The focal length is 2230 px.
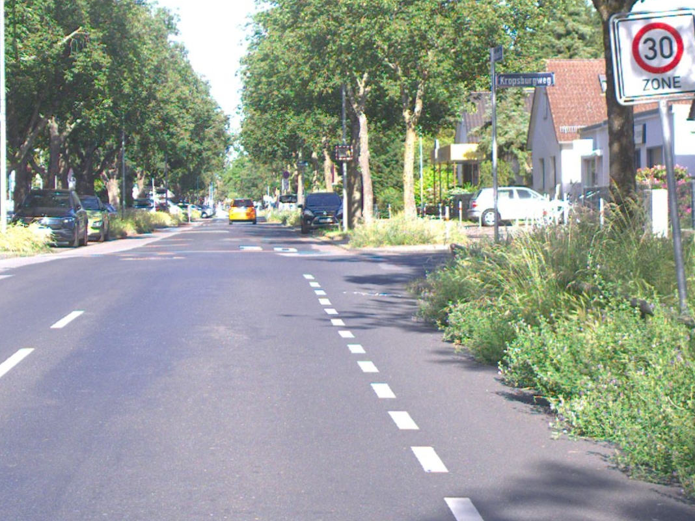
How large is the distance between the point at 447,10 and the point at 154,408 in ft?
122

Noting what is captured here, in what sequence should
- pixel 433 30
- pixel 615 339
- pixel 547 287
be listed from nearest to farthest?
pixel 615 339
pixel 547 287
pixel 433 30

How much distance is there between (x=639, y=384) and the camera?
14.2m

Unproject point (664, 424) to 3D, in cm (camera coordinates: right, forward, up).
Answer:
(171, 1217, -88)

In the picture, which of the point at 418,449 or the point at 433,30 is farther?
the point at 433,30

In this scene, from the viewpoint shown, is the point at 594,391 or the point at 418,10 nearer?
the point at 594,391

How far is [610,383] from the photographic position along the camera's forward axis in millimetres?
14714

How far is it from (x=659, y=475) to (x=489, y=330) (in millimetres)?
9331

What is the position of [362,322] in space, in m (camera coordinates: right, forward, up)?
(0.16, 24.23, -0.67)

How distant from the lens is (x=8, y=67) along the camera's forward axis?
180 feet

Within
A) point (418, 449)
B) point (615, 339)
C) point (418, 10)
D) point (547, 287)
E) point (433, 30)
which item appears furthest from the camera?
point (418, 10)

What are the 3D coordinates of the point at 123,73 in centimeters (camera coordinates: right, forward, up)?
(-698, 6949, 583)

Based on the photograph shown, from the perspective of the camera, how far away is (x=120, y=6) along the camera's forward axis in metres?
70.4

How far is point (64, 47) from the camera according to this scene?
2554 inches

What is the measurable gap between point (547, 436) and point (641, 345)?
2.76 ft

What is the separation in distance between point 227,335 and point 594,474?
33.8ft

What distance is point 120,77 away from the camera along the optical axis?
2726 inches

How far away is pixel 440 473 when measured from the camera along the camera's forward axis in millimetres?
11821

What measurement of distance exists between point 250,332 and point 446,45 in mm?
33249

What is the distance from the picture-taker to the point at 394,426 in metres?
14.2

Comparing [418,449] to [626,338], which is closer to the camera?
[418,449]

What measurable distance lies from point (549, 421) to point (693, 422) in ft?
11.0

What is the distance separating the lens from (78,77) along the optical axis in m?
72.0
